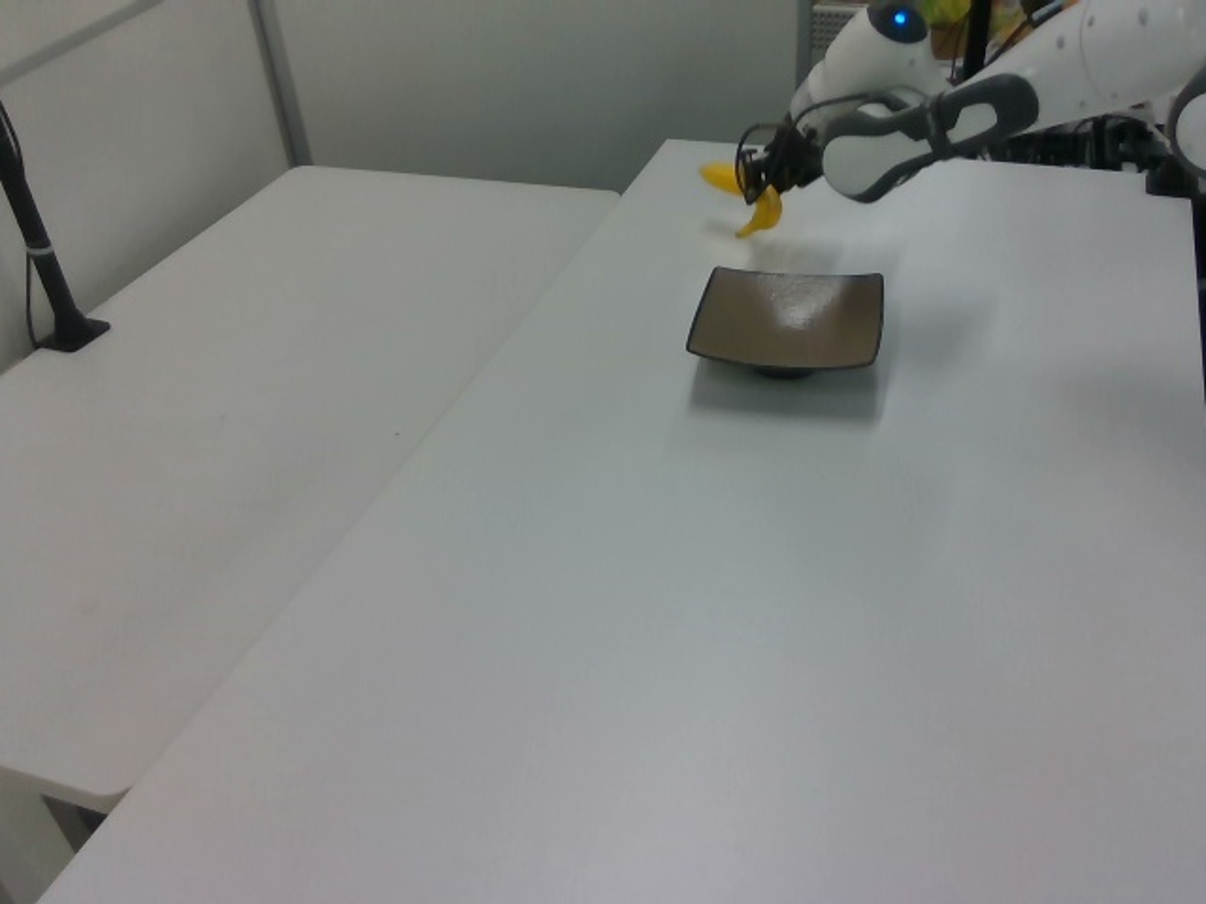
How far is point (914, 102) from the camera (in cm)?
125.4
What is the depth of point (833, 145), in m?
1.248
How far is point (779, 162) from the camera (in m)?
1.467
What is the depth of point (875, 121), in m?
1.216
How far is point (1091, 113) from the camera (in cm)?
110.2
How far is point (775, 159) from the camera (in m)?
1.457
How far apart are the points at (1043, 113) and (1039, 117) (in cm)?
0.5
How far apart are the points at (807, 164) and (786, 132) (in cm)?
4.9
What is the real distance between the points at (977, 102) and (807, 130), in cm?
28.5
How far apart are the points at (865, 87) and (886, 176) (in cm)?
12.7
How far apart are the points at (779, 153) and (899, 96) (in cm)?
21.7
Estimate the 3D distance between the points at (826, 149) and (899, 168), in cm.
8.9
